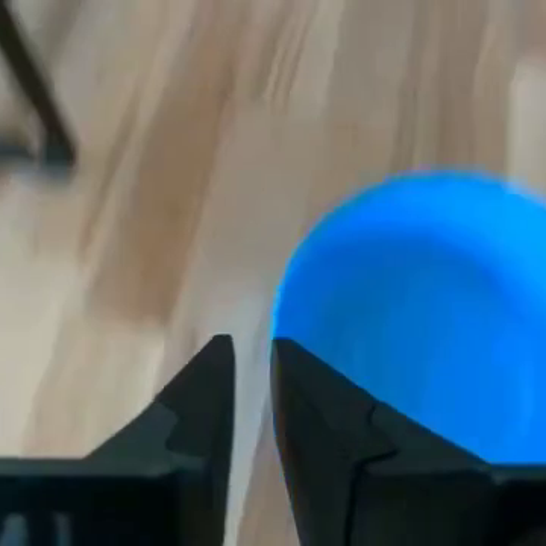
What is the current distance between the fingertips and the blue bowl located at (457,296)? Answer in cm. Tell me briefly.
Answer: Approximately 11.4 cm.
